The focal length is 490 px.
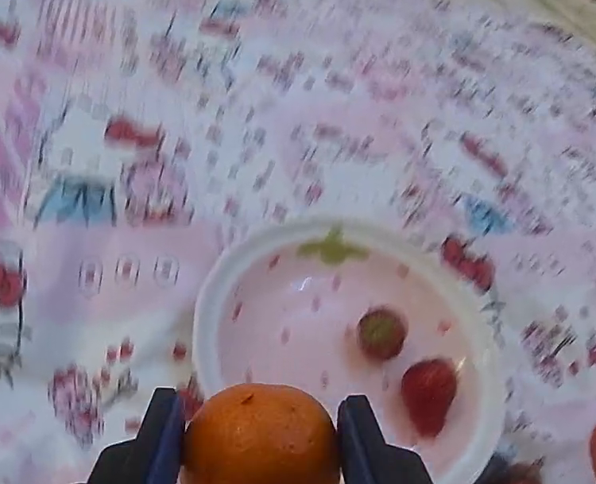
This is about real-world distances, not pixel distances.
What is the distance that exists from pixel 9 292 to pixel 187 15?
0.38m

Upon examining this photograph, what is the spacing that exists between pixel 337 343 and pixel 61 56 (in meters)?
0.33

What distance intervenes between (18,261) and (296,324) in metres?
0.17

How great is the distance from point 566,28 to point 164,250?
103.8 centimetres

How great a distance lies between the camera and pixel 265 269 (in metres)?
0.31

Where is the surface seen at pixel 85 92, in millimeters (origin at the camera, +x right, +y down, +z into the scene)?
(-169, -124, 357)

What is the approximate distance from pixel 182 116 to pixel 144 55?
9.1 cm

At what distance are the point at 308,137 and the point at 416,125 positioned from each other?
12.5cm

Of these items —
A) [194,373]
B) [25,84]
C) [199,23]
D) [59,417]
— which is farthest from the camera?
[199,23]

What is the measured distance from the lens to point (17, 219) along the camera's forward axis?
25.7 cm

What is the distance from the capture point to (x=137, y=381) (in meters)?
0.24

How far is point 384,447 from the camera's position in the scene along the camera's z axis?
0.312ft

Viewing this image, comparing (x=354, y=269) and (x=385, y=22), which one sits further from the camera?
(x=385, y=22)

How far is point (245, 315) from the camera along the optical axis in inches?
11.29

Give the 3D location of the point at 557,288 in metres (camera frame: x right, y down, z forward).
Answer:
(0.218, 0.034, 0.369)

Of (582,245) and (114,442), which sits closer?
(114,442)

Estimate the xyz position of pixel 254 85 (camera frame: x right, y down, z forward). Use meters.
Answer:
(-0.038, -0.146, 0.439)

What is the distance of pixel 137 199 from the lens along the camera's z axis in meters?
0.29

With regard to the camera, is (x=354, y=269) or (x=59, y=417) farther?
(x=354, y=269)

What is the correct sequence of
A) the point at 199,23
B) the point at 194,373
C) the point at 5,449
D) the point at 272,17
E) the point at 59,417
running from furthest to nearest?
the point at 272,17
the point at 199,23
the point at 194,373
the point at 59,417
the point at 5,449

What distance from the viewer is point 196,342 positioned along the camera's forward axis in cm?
24.4

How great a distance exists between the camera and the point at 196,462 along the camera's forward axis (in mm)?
104

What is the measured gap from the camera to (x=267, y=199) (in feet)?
1.13
